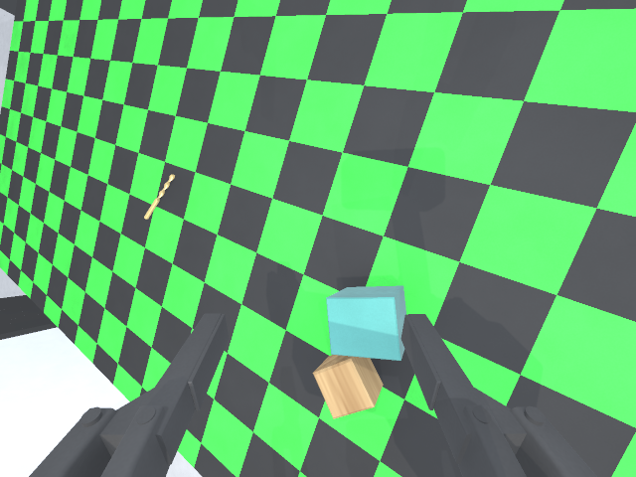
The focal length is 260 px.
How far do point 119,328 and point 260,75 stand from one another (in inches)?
12.69

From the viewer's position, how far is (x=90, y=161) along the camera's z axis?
1.116 feet

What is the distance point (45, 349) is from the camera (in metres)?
1.149

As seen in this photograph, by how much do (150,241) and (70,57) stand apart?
1.051ft

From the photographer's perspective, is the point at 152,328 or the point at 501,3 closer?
the point at 501,3

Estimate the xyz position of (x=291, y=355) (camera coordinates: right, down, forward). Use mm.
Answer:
(-21, 94, 209)

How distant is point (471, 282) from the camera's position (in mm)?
157

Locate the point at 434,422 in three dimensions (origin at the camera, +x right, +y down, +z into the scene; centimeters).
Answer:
(7.4, 11.7, 16.4)

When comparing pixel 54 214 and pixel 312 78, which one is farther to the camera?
pixel 54 214

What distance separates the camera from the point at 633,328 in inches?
5.02

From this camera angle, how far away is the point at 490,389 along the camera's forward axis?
15.2 cm

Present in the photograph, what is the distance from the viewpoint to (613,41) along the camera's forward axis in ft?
0.433

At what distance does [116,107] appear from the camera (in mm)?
317

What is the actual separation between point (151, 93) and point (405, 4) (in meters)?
0.270

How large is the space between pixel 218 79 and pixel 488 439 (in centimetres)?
30.5

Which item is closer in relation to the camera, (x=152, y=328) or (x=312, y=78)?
(x=312, y=78)

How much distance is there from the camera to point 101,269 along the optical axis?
326 millimetres

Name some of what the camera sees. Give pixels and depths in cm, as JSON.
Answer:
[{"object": "block", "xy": [367, 322], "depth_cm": 14.2}]
